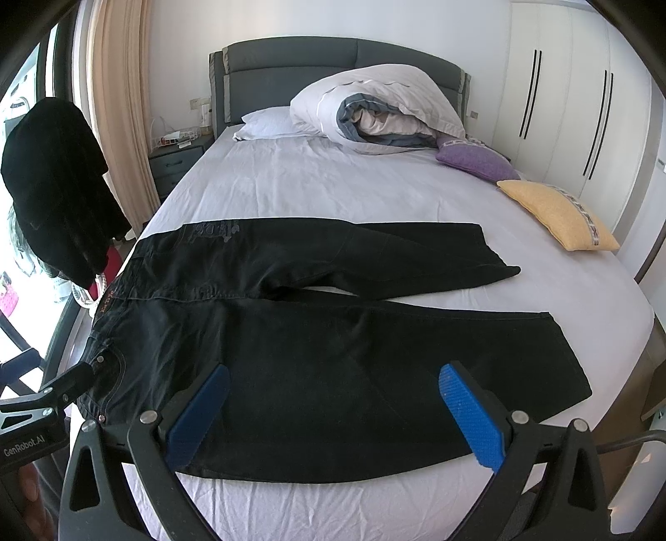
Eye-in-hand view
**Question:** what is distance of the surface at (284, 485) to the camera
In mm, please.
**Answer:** 175 mm

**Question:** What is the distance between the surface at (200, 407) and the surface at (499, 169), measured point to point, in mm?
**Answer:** 986 mm

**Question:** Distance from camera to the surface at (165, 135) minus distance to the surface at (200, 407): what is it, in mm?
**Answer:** 1388 mm

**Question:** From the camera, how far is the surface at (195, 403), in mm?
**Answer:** 73 mm

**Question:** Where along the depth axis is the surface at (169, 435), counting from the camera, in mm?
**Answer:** 53 mm

